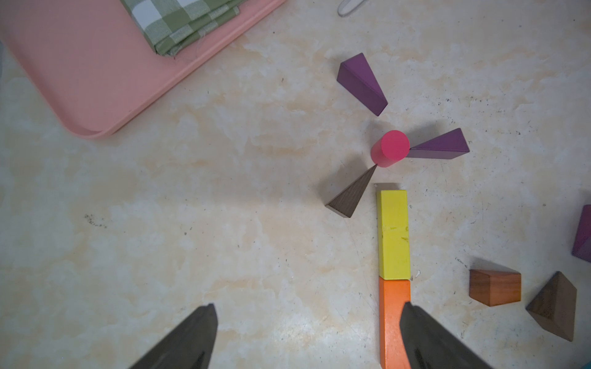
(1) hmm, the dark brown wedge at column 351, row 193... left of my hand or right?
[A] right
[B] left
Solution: [A] right
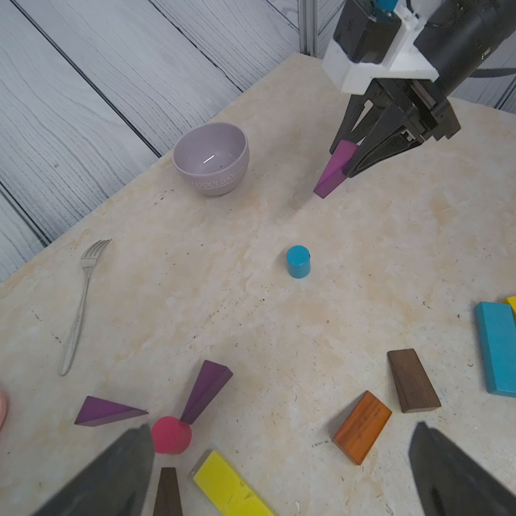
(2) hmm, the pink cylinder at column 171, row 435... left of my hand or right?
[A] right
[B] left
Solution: [B] left
